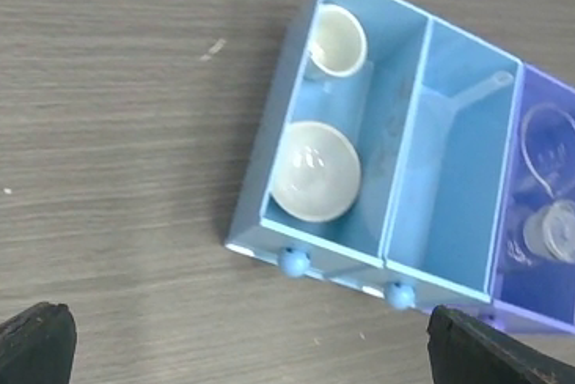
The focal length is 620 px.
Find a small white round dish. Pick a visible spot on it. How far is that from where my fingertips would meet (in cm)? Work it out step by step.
Where the fingertips would meet: pixel (250, 320), depth ≈ 14.9 cm
Small white round dish: pixel (316, 178), depth ≈ 39.3 cm
Ahead = object depth − fingertip depth = 39.3 − 14.9 = 24.4 cm
Right of the fingertips ≈ 3.7 cm
Down from the fingertips ≈ -6.0 cm
Distance = √(ahead² + right² + down²) = √(24.4² + 3.7² + (-6.0)²) = 25.4 cm
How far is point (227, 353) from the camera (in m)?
0.381
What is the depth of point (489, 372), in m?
0.113
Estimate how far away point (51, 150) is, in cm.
35.9
